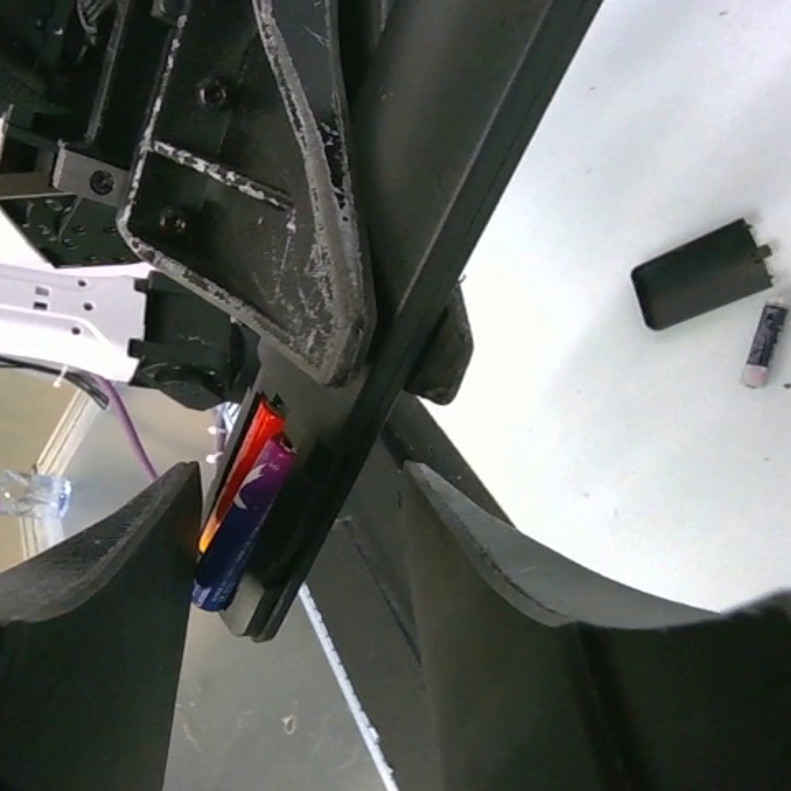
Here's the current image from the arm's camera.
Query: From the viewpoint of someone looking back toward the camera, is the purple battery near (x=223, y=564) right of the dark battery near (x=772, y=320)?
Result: Yes
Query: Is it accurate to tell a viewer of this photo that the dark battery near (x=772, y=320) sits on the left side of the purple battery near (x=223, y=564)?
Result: No
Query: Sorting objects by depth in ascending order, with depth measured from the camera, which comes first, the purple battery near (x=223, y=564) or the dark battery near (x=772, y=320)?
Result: The purple battery
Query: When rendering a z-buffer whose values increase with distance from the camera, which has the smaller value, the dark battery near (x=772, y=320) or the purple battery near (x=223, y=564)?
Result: The purple battery
